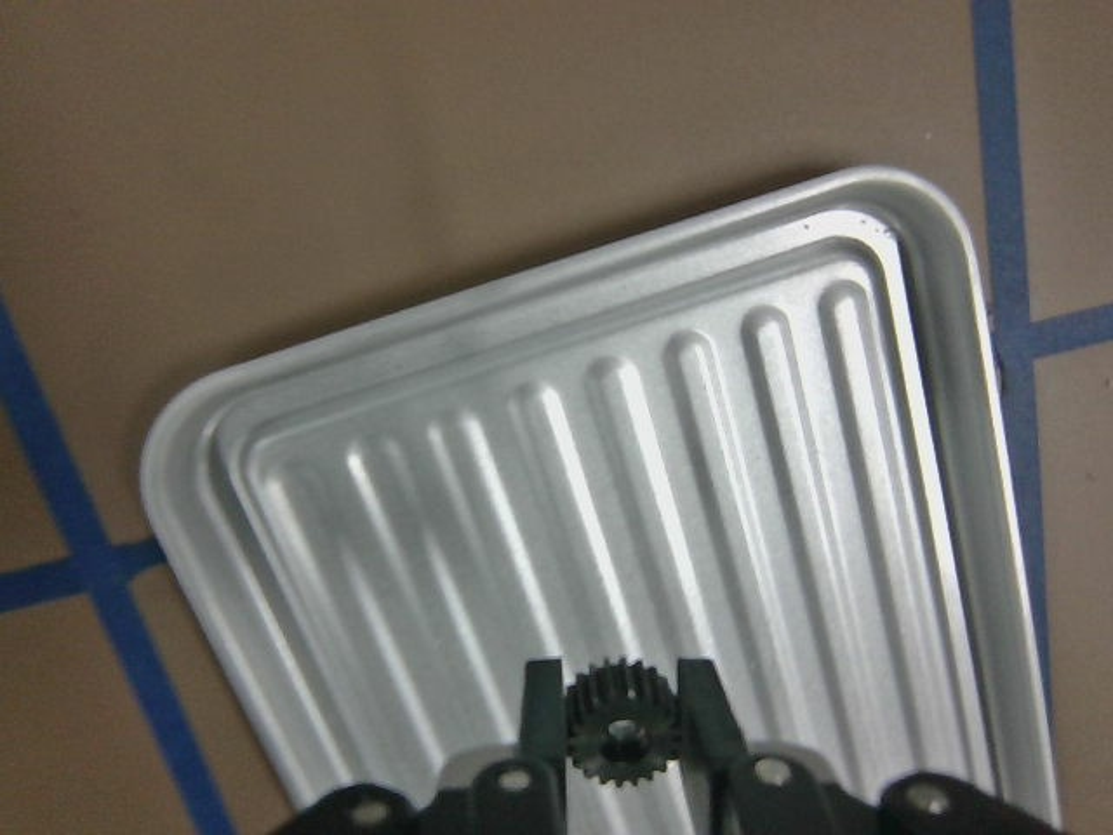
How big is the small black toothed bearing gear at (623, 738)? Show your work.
Actual span: about 2.1 cm
Edge pixels: (618, 661), (626, 781)
Span in the image = sqrt((626 - 618)^2 + (781 - 661)^2) = 120 px
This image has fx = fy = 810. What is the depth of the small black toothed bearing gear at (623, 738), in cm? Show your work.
Depth = focal length * actual span / span in the image = 810 * 2.1 / 120 = 14.2 cm
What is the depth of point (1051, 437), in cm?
21.9
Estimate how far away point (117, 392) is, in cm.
18.5
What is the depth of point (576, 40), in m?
0.18
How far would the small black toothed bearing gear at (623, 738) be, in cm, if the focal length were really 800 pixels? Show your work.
Depth = focal length * actual span / span in the image = 800 * 2.1 / 120 = 14.0 cm
